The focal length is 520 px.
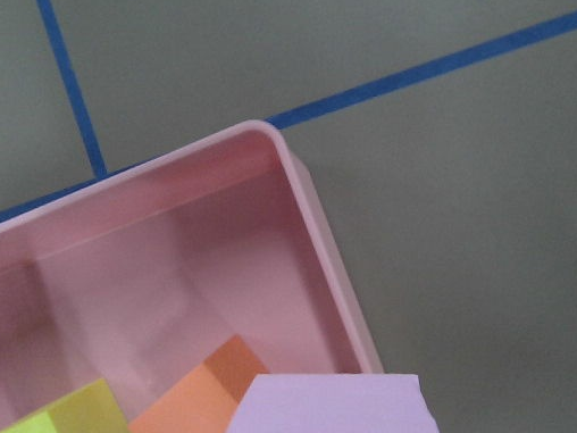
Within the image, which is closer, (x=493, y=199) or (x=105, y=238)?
(x=493, y=199)

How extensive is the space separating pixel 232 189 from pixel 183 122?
0.184ft

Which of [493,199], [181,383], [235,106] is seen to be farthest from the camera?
[235,106]

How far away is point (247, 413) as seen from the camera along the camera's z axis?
12.5 cm

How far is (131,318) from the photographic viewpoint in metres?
0.357

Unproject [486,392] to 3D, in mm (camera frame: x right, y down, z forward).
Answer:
(120, 107, 315)

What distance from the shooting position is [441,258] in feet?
1.041

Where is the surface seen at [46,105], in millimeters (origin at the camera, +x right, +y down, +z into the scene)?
(-168, -77, 367)

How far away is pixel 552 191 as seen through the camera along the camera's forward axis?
0.998 ft

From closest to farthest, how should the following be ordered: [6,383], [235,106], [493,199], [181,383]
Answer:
[181,383] < [493,199] < [235,106] < [6,383]

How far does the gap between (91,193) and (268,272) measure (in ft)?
0.412

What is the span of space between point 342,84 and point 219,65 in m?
0.081

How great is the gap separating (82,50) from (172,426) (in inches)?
9.90

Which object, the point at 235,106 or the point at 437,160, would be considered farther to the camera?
the point at 235,106

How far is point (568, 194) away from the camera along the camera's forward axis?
0.303 m

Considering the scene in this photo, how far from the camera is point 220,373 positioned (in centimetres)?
29.2

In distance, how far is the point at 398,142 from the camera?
0.320 metres

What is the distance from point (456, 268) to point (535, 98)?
0.109m

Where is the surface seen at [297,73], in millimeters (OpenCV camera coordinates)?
(5, -90, 331)

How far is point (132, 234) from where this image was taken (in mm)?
354

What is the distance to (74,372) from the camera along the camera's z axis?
0.367 metres

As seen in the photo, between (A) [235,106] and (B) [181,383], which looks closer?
(B) [181,383]

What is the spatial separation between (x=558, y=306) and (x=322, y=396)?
0.231 meters
